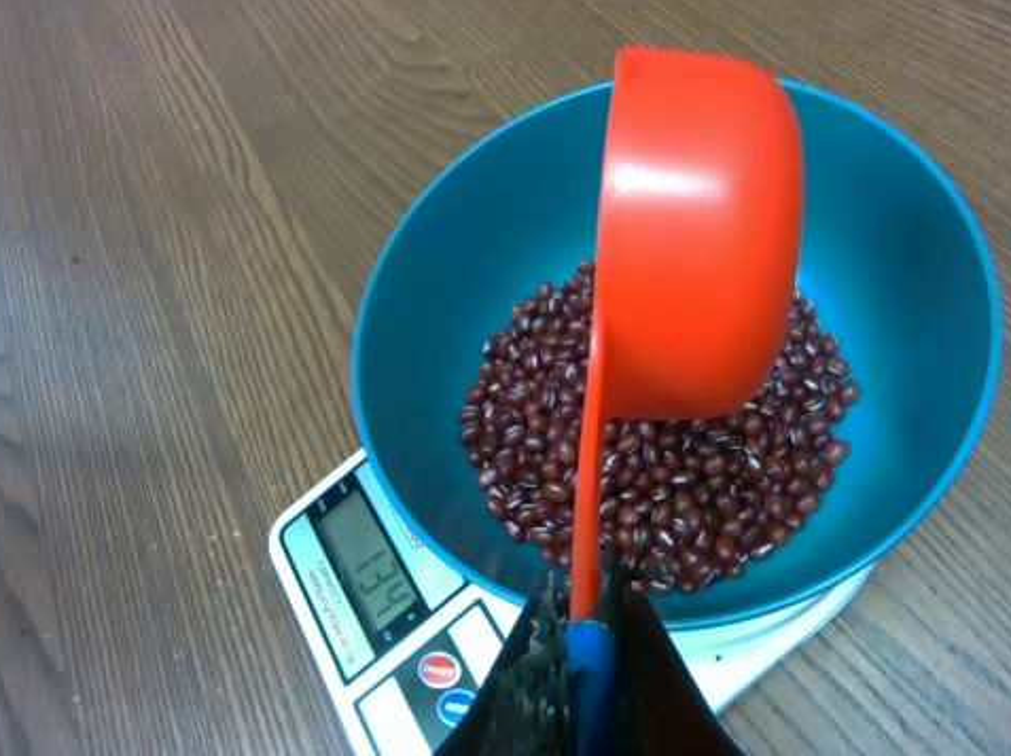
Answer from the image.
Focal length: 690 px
how wide would u say the display located at (x=371, y=574) is
Give it in cm.
2.2 cm
What's the camera depth reading for the red plastic scoop? Give it in cm.
9.7 cm
